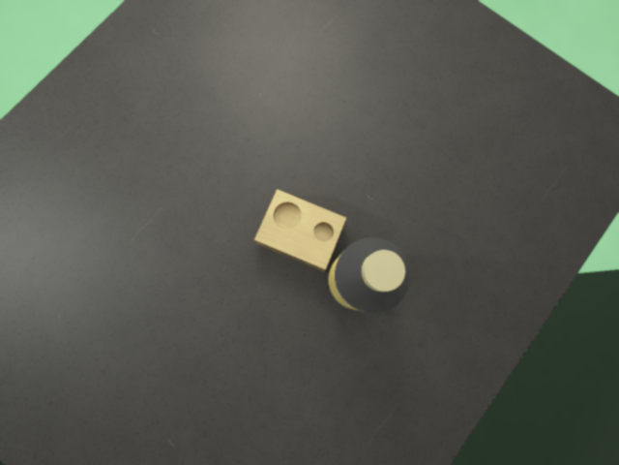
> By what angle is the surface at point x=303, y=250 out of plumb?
90 deg
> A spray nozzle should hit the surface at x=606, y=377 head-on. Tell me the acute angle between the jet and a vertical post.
90 deg
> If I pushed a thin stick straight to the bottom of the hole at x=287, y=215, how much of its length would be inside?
1.4 centimeters
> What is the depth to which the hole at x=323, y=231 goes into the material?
1.8 centimeters
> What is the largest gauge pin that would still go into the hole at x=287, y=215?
3.0 centimeters
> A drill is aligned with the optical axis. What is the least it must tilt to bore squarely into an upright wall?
80 deg
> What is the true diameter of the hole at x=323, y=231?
2.1 centimeters
